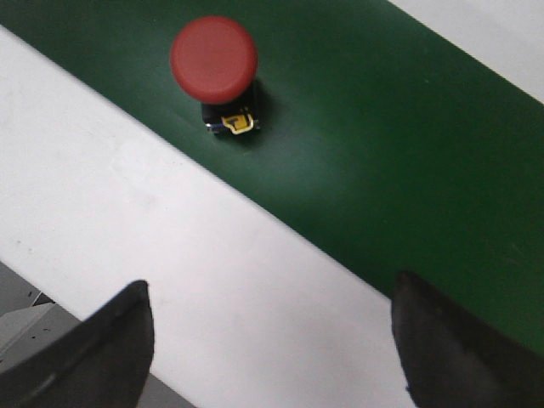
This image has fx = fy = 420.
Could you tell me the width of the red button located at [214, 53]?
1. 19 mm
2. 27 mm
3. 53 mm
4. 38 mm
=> 4.
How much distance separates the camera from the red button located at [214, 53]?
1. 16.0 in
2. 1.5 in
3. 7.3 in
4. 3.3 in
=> 3.
